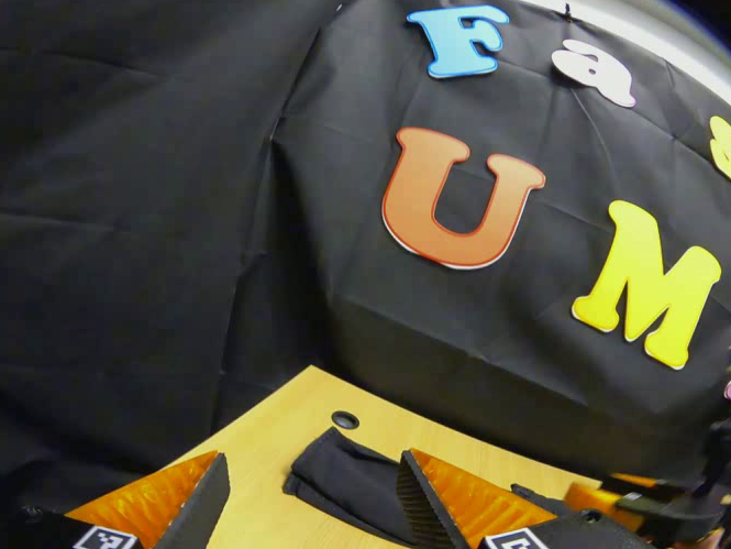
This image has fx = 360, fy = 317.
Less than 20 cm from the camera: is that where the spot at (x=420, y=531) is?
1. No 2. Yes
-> 2.
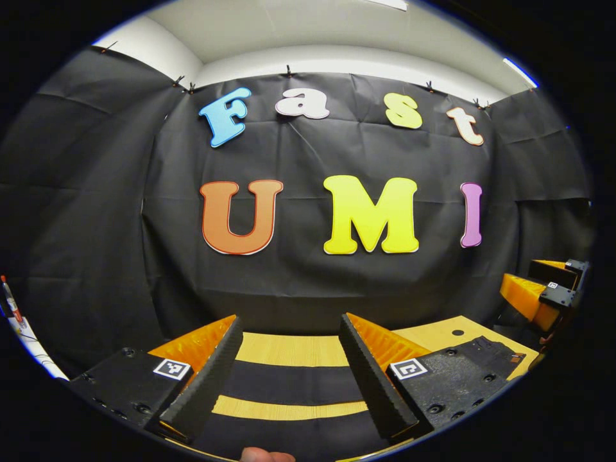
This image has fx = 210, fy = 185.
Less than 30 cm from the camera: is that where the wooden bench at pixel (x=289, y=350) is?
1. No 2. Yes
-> 1.
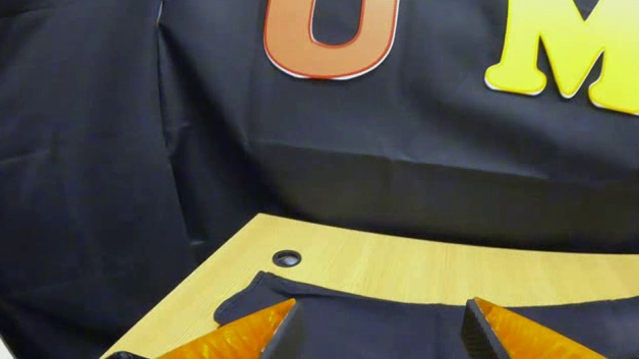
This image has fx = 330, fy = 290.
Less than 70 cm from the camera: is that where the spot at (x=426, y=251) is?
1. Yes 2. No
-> 1.
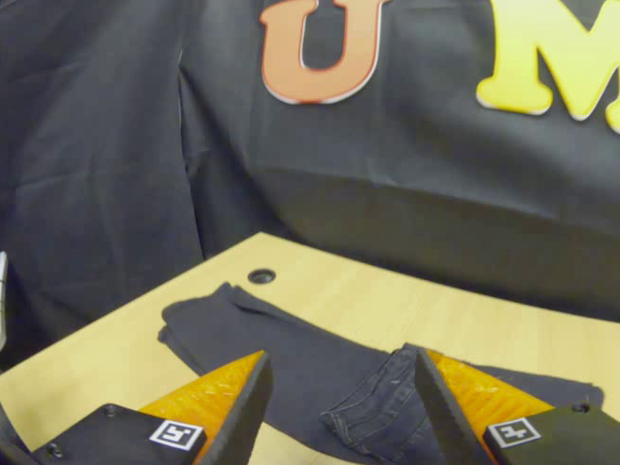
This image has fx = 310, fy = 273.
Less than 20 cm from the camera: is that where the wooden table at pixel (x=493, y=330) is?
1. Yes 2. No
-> 2.
